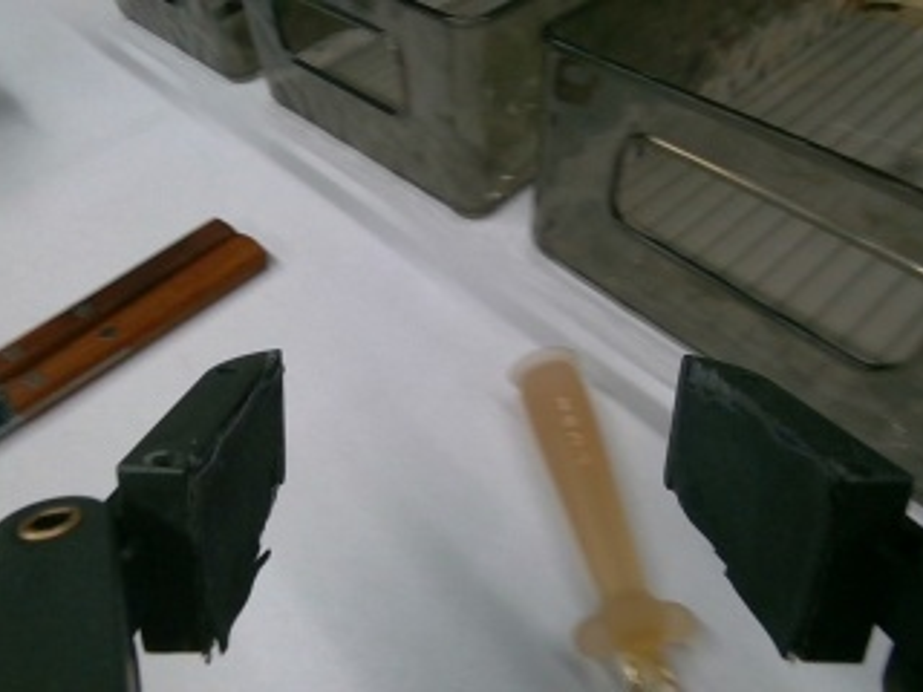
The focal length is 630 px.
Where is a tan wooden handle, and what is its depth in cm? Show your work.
Pixel: (145, 315)
Opposite edges: (7, 394), (251, 242)
Size in the image = √((251 − 7)² + (394 − 242)²) = 287 px
Actual size ≈ 9.5 cm
Depth = focal length × actual size ÷ size in the image = 630 × 9.5 ÷ 287 = 20.9 cm
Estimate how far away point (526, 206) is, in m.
0.243
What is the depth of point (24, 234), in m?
0.270
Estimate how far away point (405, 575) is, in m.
0.161
